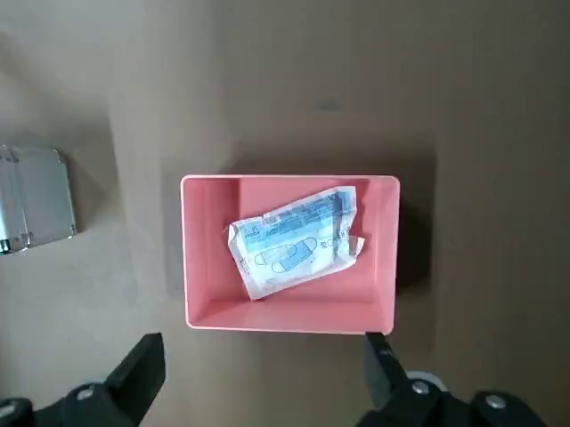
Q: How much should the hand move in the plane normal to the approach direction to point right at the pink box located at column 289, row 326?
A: In the tool frame, pointing the fingers straight at the pink box located at column 289, row 326 calls for a shift of 1.2 cm right and 16.3 cm down.
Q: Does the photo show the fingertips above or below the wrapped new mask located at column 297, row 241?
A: The fingertips appear below the wrapped new mask located at column 297, row 241 in the photo.
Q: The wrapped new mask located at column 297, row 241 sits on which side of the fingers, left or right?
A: That's right.
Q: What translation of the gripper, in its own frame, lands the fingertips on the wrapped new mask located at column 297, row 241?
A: Go 2.7 cm right, 4.0 cm down and 42.9 cm forward.
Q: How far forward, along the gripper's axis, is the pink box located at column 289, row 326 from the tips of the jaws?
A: Close to 36.8 cm.
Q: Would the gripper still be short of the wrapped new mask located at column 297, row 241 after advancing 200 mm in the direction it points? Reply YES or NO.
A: YES
